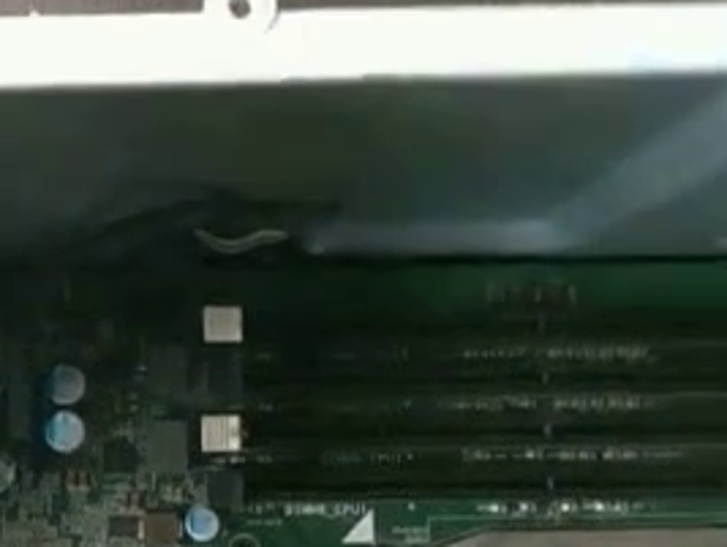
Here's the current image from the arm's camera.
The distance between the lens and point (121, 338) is 8.4 inches.
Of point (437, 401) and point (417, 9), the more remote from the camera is point (437, 401).
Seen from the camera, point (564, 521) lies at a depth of 8.6 inches.
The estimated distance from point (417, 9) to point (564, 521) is 6.4 inches.
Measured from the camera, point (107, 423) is 8.3 inches away.
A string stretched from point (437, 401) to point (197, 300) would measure 2.0 inches.
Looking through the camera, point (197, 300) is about 8.5 inches away.
